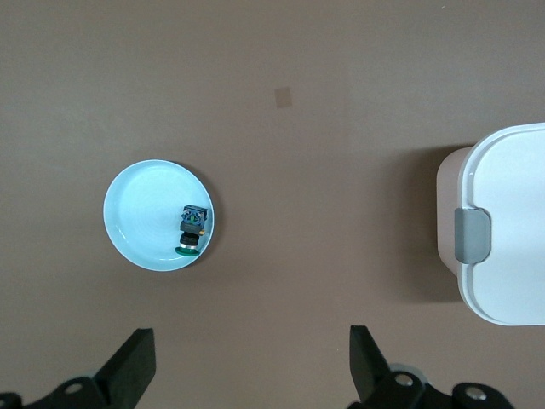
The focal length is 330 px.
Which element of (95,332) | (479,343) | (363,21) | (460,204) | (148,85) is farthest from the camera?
(95,332)

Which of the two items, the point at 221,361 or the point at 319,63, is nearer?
the point at 319,63

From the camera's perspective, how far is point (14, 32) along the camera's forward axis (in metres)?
0.522

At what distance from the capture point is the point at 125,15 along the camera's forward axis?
50.6 cm

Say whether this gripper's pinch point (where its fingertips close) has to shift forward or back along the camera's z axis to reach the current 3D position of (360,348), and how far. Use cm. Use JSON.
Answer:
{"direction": "back", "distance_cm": 3.6}

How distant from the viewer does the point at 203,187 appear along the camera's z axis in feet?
1.711

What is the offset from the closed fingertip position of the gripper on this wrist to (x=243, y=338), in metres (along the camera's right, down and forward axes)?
(-0.046, 0.169, 0.419)

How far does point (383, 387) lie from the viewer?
0.102m

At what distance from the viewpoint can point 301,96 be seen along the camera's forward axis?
50.9cm

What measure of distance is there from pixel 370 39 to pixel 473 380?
0.592 m

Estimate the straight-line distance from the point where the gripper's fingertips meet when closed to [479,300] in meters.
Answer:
0.338

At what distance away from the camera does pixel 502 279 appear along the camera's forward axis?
0.380 m

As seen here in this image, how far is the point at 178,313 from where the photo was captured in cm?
58.4

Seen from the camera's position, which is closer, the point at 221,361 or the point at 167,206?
the point at 167,206

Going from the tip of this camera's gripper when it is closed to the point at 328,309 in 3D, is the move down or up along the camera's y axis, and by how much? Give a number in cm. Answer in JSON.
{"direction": "down", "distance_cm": 11.1}

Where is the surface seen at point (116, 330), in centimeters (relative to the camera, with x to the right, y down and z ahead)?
(-29.0, 22.2, 59.7)

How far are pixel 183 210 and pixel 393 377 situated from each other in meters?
0.477

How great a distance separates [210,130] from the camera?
526mm

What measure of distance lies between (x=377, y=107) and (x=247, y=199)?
0.817 feet

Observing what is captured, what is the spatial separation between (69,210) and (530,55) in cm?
76.7

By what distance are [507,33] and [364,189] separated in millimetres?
302

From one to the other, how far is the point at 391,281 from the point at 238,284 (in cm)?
25.7

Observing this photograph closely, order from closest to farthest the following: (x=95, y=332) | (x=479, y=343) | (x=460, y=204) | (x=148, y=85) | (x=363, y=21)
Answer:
(x=460, y=204)
(x=363, y=21)
(x=148, y=85)
(x=479, y=343)
(x=95, y=332)

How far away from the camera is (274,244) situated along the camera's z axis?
21.70 inches

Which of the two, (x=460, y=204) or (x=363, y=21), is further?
(x=363, y=21)

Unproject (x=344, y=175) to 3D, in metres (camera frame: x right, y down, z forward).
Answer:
(0.110, -0.053, 0.524)

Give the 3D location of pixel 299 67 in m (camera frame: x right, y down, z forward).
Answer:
(0.037, -0.214, 0.502)
